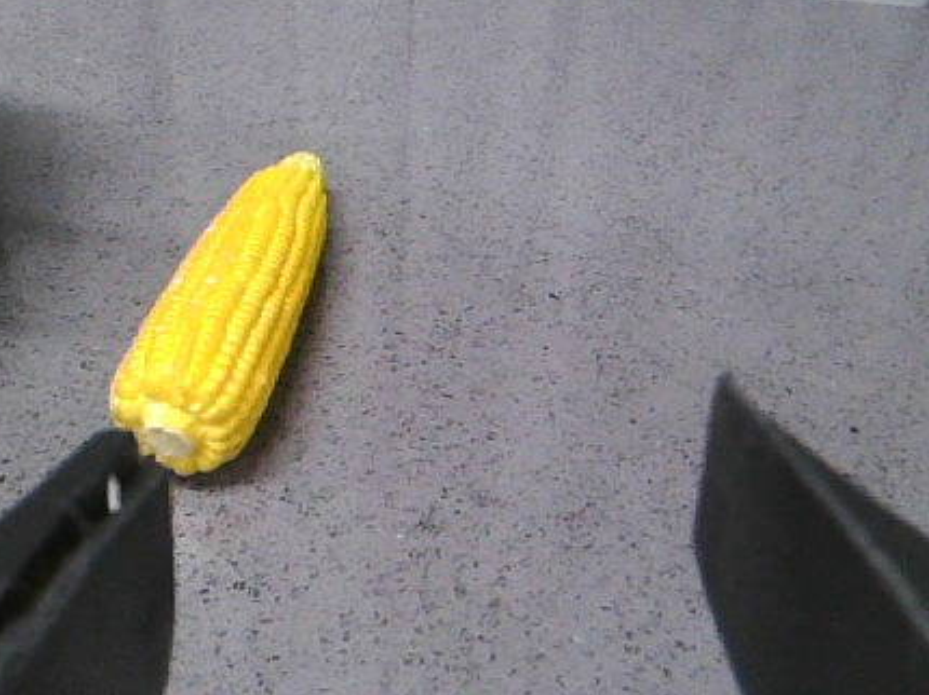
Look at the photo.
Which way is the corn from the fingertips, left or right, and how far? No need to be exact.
Left 7 centimetres
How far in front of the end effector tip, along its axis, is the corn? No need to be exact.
21 centimetres
